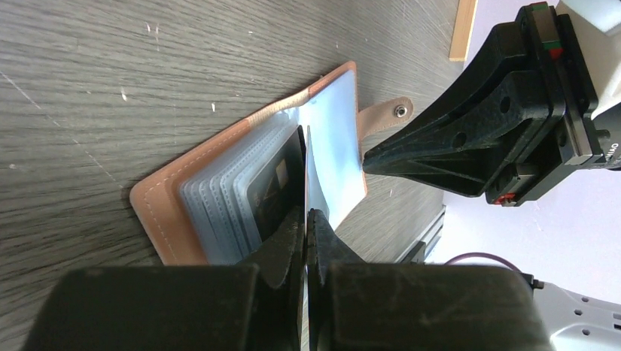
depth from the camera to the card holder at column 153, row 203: 10.7 cm from the camera.
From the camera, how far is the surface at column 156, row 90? I'd say 10.5 cm.
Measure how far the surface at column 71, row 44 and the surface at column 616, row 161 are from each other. About 22.8 cm, straight-line.
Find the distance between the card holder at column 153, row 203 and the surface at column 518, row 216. Looks like 68.6 cm.
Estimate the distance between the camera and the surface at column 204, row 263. The depth is 12.6 cm.
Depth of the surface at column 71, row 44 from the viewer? Its depth is about 8.3 cm.
